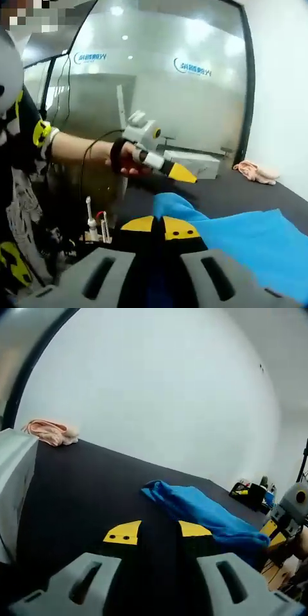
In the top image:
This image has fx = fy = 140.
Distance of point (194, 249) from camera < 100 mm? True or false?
true
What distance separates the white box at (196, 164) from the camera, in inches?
About 15.9 in.
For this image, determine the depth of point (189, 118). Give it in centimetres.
Roughly 75.5 cm.
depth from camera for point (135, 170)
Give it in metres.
Estimated at 0.298 m.
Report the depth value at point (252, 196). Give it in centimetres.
It's about 32.4 cm away.
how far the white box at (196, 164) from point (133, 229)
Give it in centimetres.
About 35.4 cm, straight-line.
